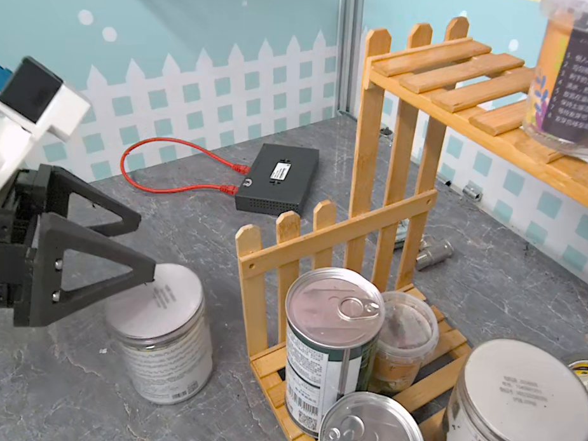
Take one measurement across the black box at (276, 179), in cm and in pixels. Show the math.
Actual size ≈ 10.1 cm
Opposite edges: (247, 175), (310, 184)
Apparent size = √((310 − 247)² + (184 − 175)²) = 64 px
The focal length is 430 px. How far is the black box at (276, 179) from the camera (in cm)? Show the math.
Distance from the camera = focal length × actual size / apparent size = 430 × 10.1 / 64 = 67.9 cm
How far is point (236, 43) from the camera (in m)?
0.762
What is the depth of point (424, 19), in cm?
70.5
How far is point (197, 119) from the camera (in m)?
0.800
